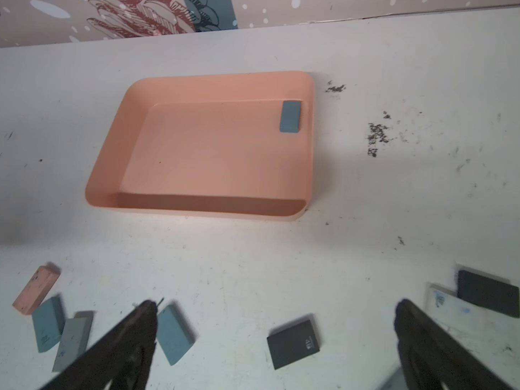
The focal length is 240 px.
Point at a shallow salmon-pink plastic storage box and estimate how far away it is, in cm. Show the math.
Position in the image: (196, 153)
Opposite edges: (197, 214), (204, 76)
Size in the image = √((204 - 197)² + (214 - 76)²) = 138 px
Physical size ≈ 18.2 cm
Distance = focal length · physical size / size in the image = 240 · 18.2 / 138 = 31.7 cm
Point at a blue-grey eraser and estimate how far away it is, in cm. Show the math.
Position in the image: (291, 105)
Opposite edges: (288, 132), (291, 100)
Size in the image = √((291 - 288)² + (132 - 100)²) = 32 px
Physical size ≈ 4.6 cm
Distance = focal length · physical size / size in the image = 240 · 4.6 / 32 = 34.5 cm
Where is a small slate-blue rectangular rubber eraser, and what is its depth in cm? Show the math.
Position in the image: (48, 314)
Opposite edges: (45, 301), (53, 345)
Size in the image = √((53 - 45)² + (345 - 301)²) = 45 px
Physical size ≈ 4.7 cm
Distance = focal length · physical size / size in the image = 240 · 4.7 / 45 = 25.1 cm
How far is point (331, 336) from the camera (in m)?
0.23
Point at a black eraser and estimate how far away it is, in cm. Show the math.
Position in the image: (293, 344)
Opposite edges: (270, 353), (315, 334)
Size in the image = √((315 - 270)² + (353 - 334)²) = 49 px
Physical size ≈ 4.5 cm
Distance = focal length · physical size / size in the image = 240 · 4.5 / 49 = 22.0 cm
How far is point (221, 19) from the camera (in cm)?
45.6
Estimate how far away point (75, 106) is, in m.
0.41
